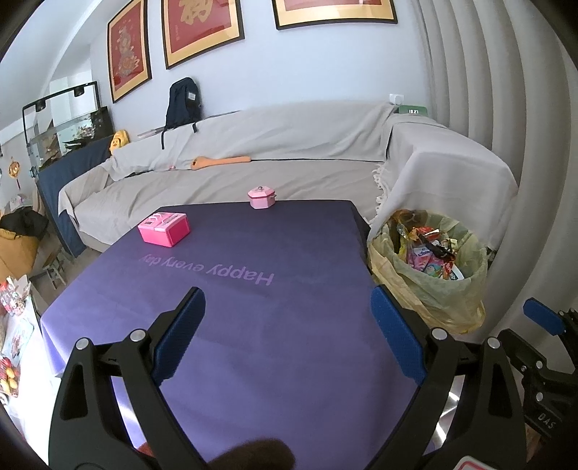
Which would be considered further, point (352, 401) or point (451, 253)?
point (451, 253)

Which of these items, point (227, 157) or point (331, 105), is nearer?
point (331, 105)

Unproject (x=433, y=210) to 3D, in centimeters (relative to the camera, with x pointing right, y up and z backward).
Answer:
(32.4, 4.5, -41.1)

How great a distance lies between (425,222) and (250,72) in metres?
1.306

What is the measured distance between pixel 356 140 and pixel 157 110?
5.197ft

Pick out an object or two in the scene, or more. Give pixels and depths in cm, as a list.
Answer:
- pale yellow-green bag [444, 289]: 25.2 cm
- covered sofa [289, 145]: 104.9 cm
- trash [430, 250]: 31.5 cm
- bench [253, 325]: 24.1 cm
- smaller pink box [262, 197]: 52.8 cm

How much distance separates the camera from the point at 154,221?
1.413 ft

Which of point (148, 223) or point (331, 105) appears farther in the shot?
point (331, 105)

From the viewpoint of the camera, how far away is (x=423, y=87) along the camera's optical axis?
0.865 meters

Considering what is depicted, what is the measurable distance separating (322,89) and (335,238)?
107.3 cm

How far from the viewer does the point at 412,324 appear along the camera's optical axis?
0.241 ft

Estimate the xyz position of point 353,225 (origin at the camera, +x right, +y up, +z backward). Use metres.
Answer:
(0.131, 0.010, -0.420)

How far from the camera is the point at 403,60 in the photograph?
0.823m

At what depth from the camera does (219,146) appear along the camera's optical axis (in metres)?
1.185

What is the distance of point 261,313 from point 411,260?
25.7cm

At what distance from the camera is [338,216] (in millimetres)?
463

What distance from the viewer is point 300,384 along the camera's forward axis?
0.173 metres

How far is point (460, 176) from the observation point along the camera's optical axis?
1.160ft
